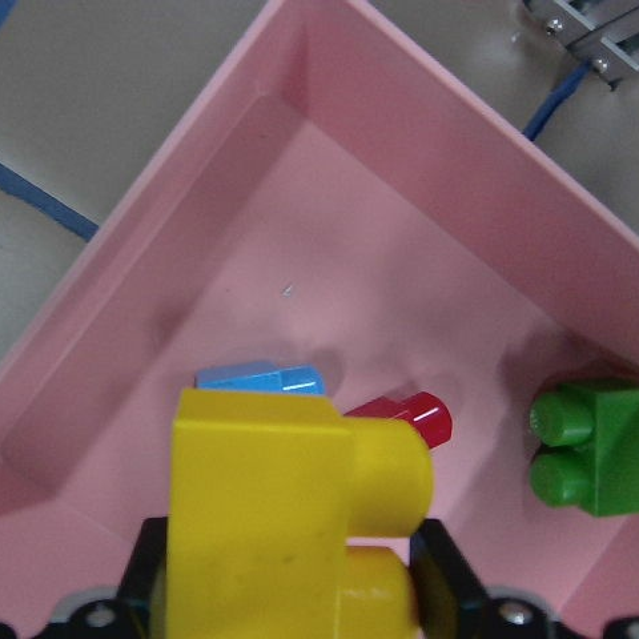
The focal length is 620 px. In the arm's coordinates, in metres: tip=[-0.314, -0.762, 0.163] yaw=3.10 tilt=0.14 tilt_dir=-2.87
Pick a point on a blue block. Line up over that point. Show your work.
Blue block: at (254, 376)
Spot straight below the gripper: (299, 543)
Error right in the image ≈ 0.005 m (measured in the arm's xy plane; from this camera angle, the point appears left of the landing spot)
Error up in the image ≈ 0.025 m
Image right, in the arm's axes = (cos(yaw), sin(yaw)) = (cos(3.10), sin(3.10)) = (-0.999, 0.042)
Image up, in the arm's axes = (-sin(yaw), cos(yaw)) = (-0.042, -0.999)
Move = error right * image right + error up * image up = 0.005 * (-0.999, 0.042) + 0.025 * (-0.042, -0.999) = (-0.006, -0.025) m
Goal = tip + move = (-0.314, -0.762) + (-0.006, -0.025) = (-0.320, -0.787) m
Length of the move = sqrt((-0.006)^2 + (-0.025)^2) = 0.026 m
Lined up to begin with (within 0.02 m)? 0.026 >= 0.02, so no
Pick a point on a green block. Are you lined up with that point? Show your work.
Green block: at (598, 465)
Spot straight below the gripper: (299, 543)
Error right in the image ≈ 0.174 m
Error up in the image ≈ -0.025 m (measured in the arm's xy plane; from this camera angle, the point appears above the landing spot)
Image right, in the arm's axes = (cos(yaw), sin(yaw)) = (cos(3.10), sin(3.10)) = (-0.999, 0.042)
Image up, in the arm's axes = (-sin(yaw), cos(yaw)) = (-0.042, -0.999)
Move = error right * image right + error up * image up = 0.174 * (-0.999, 0.042) + (-0.025) * (-0.042, -0.999) = (-0.173, 0.032) m
Goal = tip + move = (-0.314, -0.762) + (-0.173, 0.032) = (-0.487, -0.730) m
Length of the move = sqrt((-0.173)^2 + 0.032^2) = 0.176 m
Lined up (within 0.02 m)? 0.176 >= 0.02, so no
